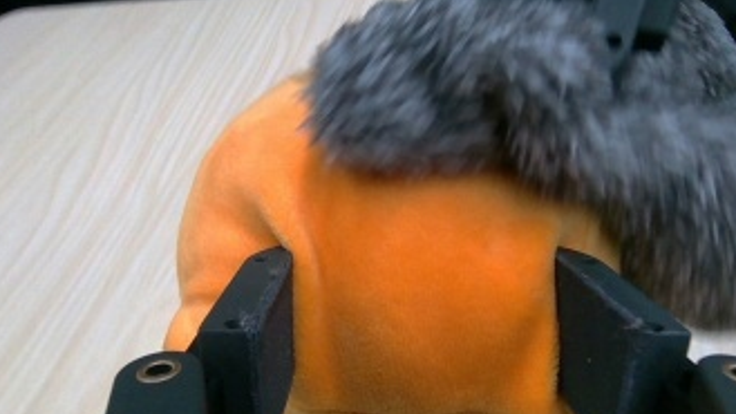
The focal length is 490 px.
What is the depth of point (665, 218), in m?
0.097
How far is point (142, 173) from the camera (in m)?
0.296
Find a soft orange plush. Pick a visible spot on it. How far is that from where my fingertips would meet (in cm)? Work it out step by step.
Where the fingertips would meet: pixel (417, 280), depth: about 11.4 cm
Soft orange plush: pixel (426, 321), depth: about 9.9 cm
Ahead = object depth - fingertip depth = 9.9 - 11.4 = -1.5 cm
Right of the fingertips: about 0.1 cm
Down from the fingertips: about 0.7 cm
Straight-line distance = sqrt(ahead^2 + right^2 + down^2) = sqrt((-1.5)^2 + 0.1^2 + 0.7^2) = 1.7 cm
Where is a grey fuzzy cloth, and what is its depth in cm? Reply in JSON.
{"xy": [488, 113], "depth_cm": 9.1}
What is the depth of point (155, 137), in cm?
31.8
